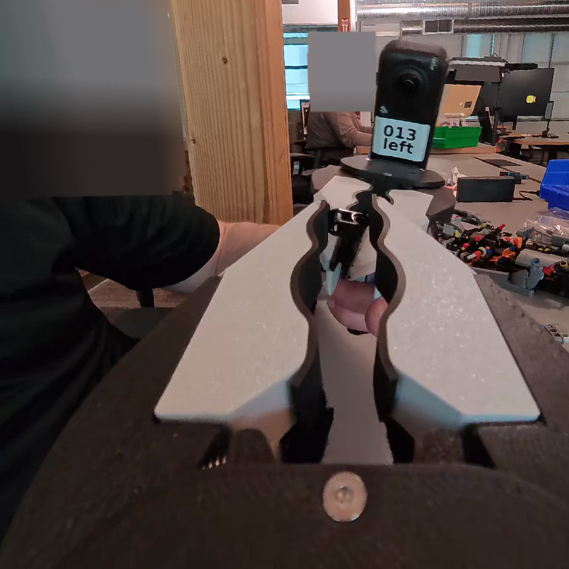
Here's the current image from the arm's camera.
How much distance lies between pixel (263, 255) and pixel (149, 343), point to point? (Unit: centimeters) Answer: roughly 3.4 cm
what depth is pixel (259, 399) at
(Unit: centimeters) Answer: The depth is 7.0 cm.
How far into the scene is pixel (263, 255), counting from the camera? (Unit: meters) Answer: About 0.102 m.
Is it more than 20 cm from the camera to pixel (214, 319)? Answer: no
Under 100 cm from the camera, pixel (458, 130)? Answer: no
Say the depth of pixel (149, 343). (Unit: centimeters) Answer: It's 8.3 cm away.
